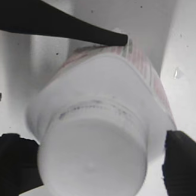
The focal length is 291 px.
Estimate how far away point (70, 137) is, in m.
0.105
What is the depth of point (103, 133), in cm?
10.3
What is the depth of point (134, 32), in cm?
20.2
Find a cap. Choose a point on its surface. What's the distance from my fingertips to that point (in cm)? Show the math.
Where the fingertips would meet: at (93, 153), depth ≈ 12.1 cm
Cap: at (92, 166), depth ≈ 10.6 cm
Forward = object depth - fingertip depth = 10.6 - 12.1 = -1.5 cm
Right of the fingertips ≈ 0.0 cm
Down from the fingertips ≈ 0.1 cm
Straight-line distance = √(forward² + right² + down²) = √((-1.5)² + 0.0² + 0.1²) = 1.5 cm
